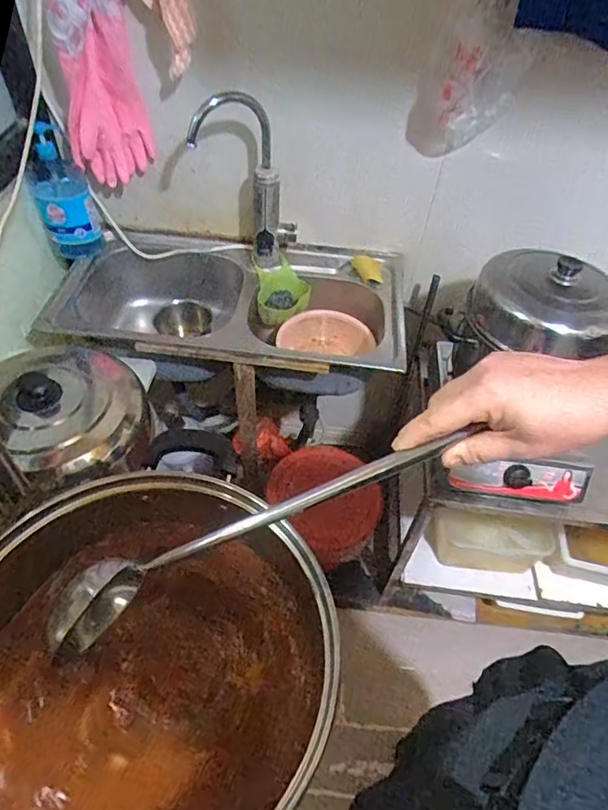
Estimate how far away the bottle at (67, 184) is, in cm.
110.3
